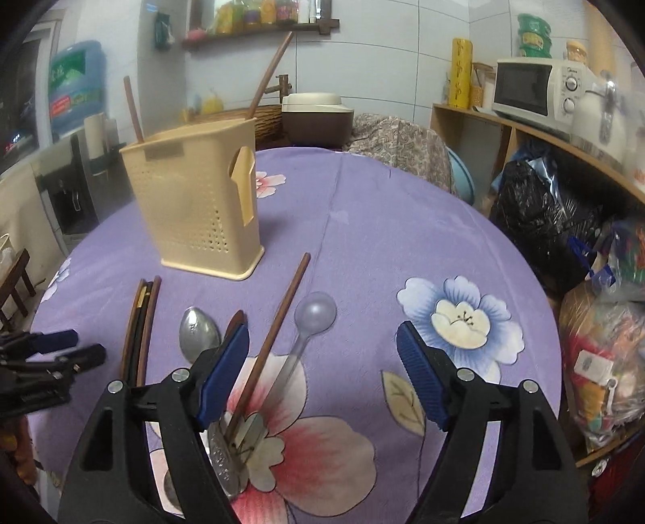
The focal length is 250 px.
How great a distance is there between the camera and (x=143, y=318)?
7.81 inches

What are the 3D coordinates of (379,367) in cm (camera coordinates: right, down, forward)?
(4.5, 8.4, 17.8)

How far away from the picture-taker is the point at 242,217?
0.225 meters

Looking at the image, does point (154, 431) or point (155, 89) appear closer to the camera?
point (154, 431)

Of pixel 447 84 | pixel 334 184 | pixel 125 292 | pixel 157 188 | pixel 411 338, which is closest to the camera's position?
pixel 411 338

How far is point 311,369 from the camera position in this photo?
0.581 feet

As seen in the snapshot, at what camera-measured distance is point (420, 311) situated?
0.727 ft

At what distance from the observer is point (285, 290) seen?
24.3cm

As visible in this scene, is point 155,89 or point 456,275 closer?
point 456,275

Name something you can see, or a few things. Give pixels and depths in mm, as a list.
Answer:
- metal spoon [197,332]: 184 mm
- single brown chopstick [278,322]: 210 mm
- beige perforated holder [193,210]: 206 mm
- purple-clothed counter [363,225]: 339 mm
- pale plastic spoon [314,315]: 219 mm

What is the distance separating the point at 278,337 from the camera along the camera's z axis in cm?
20.0

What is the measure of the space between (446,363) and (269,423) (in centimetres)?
12.7

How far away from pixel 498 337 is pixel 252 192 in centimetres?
28.5

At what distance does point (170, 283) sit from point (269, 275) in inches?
4.65

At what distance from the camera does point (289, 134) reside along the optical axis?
0.740 meters

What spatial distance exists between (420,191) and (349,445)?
0.435 m

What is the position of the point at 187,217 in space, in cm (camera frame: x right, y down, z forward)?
(-13.2, -4.2, 21.4)

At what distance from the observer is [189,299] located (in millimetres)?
229
